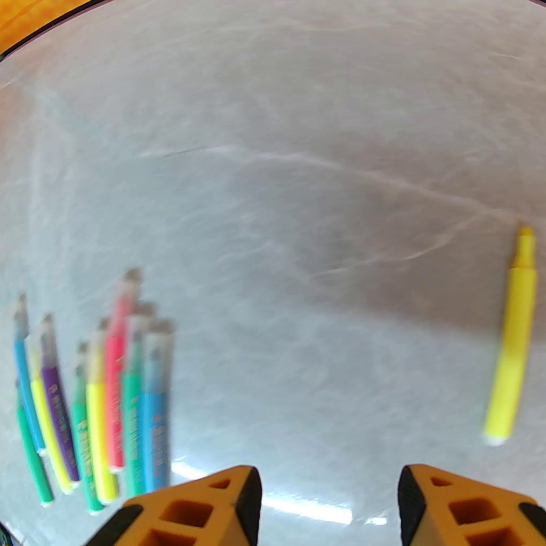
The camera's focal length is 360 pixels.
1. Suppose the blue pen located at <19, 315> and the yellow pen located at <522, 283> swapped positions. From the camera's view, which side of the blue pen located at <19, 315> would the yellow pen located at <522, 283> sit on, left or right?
Left
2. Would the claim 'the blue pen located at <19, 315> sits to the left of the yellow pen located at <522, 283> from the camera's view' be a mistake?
No
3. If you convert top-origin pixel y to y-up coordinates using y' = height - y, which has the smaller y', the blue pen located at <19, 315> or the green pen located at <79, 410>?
The green pen
